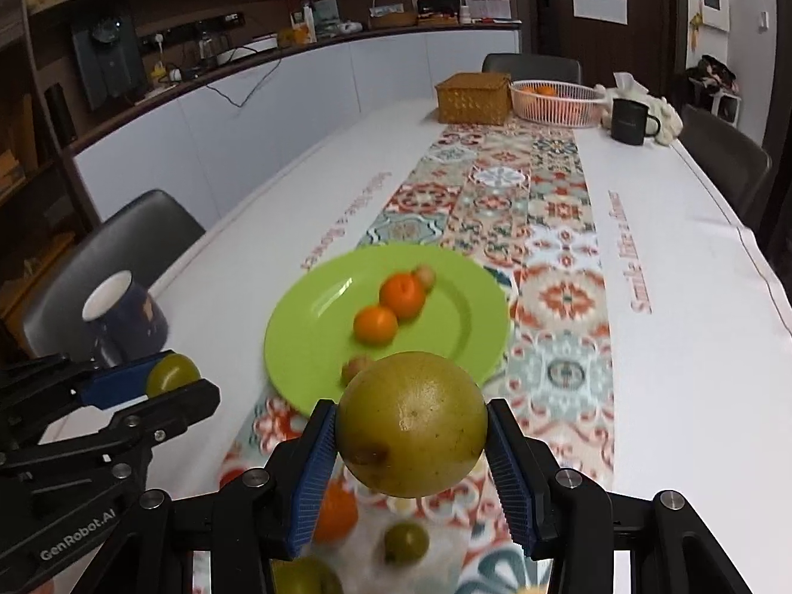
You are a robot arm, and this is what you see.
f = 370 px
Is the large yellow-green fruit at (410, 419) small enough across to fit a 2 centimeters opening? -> No
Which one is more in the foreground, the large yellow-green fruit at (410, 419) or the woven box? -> Of the two, the large yellow-green fruit at (410, 419) and the woven box, the one nearest the camera is the large yellow-green fruit.
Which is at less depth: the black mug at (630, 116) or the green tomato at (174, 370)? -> Of the black mug at (630, 116) and the green tomato at (174, 370), the one in front from the camera's view is the green tomato.
